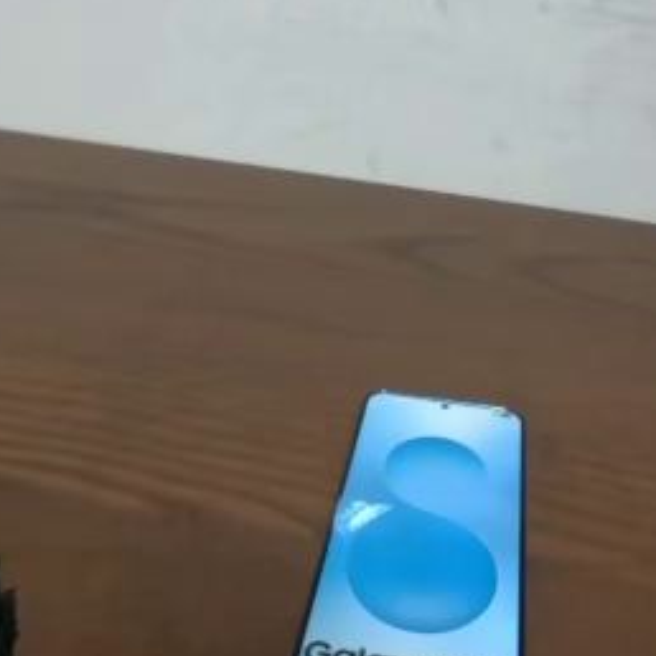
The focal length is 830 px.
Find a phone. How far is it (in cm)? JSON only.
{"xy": [410, 649], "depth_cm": 27.2}
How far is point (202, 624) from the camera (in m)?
0.281
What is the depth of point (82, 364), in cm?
39.2
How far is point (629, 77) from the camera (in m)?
0.566
